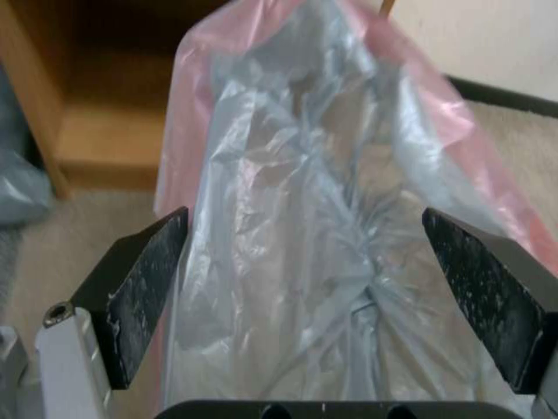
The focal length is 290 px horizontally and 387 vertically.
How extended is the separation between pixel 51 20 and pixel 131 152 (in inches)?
5.81

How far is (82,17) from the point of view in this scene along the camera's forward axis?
46.8 cm

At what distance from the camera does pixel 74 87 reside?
418mm

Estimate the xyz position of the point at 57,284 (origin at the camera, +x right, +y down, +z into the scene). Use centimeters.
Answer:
(-29.2, 7.3, 36.7)

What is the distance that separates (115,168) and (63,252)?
0.358ft

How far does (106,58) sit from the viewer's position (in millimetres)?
462

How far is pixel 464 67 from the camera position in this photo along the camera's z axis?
928 millimetres

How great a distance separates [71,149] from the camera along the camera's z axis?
1.235ft

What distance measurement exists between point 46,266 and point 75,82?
0.674 ft

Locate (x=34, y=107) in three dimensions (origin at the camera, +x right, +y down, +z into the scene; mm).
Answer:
(-276, -85, 315)

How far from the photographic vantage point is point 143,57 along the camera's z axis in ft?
1.61

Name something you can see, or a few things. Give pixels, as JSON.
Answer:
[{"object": "bag", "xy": [303, 232]}]

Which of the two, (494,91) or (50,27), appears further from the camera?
(494,91)

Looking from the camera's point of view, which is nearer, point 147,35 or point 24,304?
point 24,304

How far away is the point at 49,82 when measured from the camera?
1.138 ft

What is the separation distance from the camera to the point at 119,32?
1.636ft

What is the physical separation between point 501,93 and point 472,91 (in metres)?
0.14

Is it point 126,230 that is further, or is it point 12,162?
point 126,230
